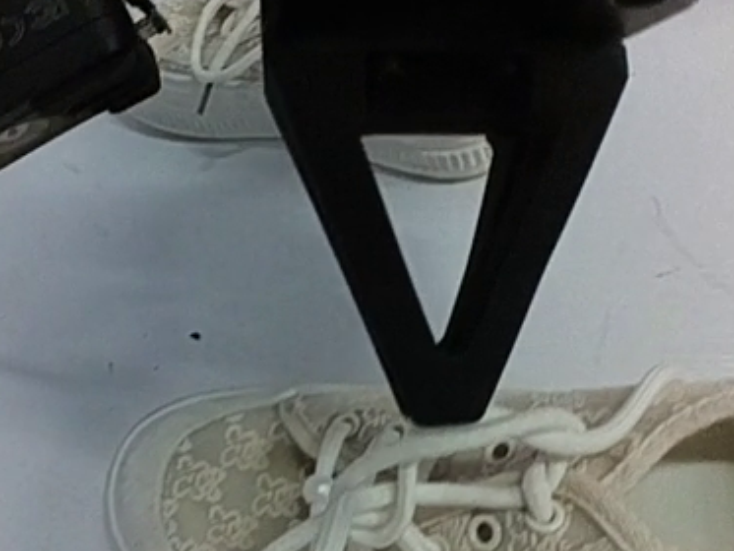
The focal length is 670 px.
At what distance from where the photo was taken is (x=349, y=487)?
0.172 metres

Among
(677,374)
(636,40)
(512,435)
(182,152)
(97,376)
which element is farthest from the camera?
(182,152)

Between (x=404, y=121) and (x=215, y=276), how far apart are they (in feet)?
0.637

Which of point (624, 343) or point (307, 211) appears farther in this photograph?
point (307, 211)

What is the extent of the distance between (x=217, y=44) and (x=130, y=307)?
136 mm

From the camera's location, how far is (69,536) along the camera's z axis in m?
0.240

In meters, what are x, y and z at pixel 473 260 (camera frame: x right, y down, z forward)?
(0.022, -0.003, 0.135)

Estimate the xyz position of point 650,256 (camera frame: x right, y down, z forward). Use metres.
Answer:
(0.113, -0.007, 0.252)

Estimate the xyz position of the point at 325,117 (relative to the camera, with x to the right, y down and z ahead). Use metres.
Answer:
(-0.007, -0.027, 0.110)

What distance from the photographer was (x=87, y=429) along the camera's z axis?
267 millimetres

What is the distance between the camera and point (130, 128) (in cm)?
37.5

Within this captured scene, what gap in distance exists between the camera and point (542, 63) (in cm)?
11.2

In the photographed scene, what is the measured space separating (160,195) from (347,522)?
0.735ft

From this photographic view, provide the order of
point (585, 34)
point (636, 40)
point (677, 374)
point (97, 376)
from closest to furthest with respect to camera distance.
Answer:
point (585, 34), point (677, 374), point (97, 376), point (636, 40)

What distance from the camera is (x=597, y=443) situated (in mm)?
149

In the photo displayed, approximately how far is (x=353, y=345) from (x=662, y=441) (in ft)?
0.454

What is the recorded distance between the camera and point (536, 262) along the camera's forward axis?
0.127 metres

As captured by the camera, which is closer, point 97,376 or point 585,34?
point 585,34

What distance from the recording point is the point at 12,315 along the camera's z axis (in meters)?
0.315

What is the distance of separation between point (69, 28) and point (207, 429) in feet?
0.439

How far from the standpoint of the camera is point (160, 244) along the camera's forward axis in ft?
1.035

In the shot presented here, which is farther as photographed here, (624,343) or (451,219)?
(451,219)

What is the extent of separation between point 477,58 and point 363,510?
0.115 metres
